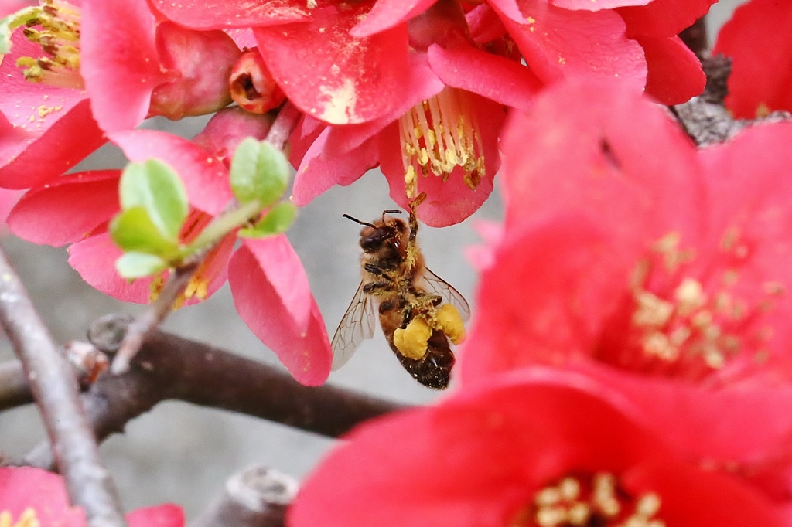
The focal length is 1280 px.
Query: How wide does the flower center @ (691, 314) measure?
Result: Looks like 1.2 centimeters.
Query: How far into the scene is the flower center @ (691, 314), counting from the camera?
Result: 8.3 centimeters from the camera.
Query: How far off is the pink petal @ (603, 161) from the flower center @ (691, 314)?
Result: It's about 1.2 centimeters.
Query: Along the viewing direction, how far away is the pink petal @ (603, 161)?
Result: The pink petal @ (603, 161) sits about 8.0 centimeters away.
